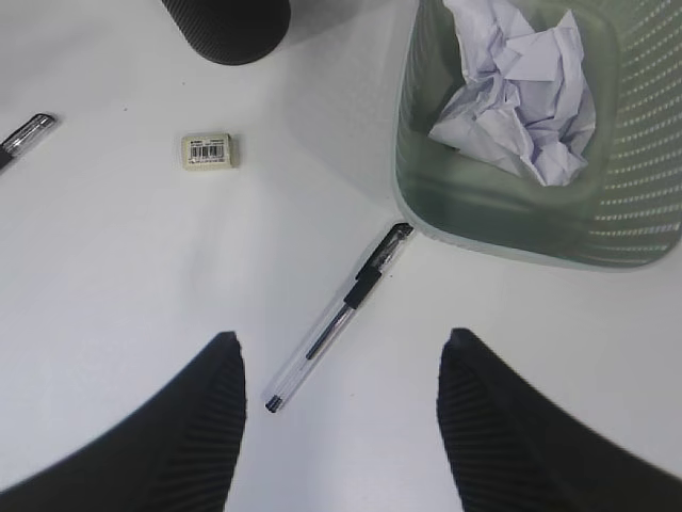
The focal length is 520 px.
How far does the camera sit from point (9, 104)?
380 millimetres

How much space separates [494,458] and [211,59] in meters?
0.35

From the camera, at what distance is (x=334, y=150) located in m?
0.36

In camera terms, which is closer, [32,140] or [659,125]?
[659,125]

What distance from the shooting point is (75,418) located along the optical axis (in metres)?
0.35

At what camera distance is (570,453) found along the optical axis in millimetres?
71

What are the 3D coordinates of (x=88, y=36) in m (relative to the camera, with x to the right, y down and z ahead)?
(-0.184, -0.144, 0.382)

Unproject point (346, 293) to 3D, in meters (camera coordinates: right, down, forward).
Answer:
(0.003, 0.039, 0.352)

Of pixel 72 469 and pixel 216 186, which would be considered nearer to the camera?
pixel 72 469

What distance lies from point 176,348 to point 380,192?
0.17 m

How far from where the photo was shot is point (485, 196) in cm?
35.2

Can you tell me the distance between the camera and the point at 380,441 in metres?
0.34

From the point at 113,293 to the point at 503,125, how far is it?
0.907ft

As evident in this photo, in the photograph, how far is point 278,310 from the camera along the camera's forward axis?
35.3 centimetres

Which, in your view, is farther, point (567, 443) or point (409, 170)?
point (409, 170)

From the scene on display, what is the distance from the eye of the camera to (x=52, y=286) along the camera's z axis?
1.186 ft

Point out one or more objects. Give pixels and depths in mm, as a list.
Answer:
- pen (341, 315): 349 mm
- basket (501, 219): 350 mm

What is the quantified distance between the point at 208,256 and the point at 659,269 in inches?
11.86
